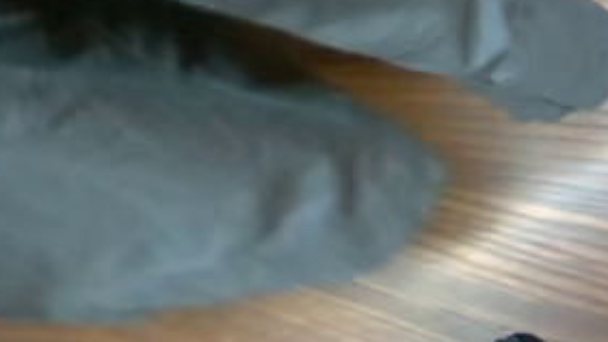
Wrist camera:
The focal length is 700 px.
1. The point at (414,317) to the point at (414,336), how far, in mm? Leave out the unit.
12
2. Range to the point at (410,124), in mm? Leave out the unit.
463
3. Based on this photo, what's the distance between the point at (466,280) and the point at (554,247), in mm? Leave out the unit.
54
4. Please compute the straight-line distance between the point at (570,256) and the point at (410,124). (in mm) Leave out the unit.
119
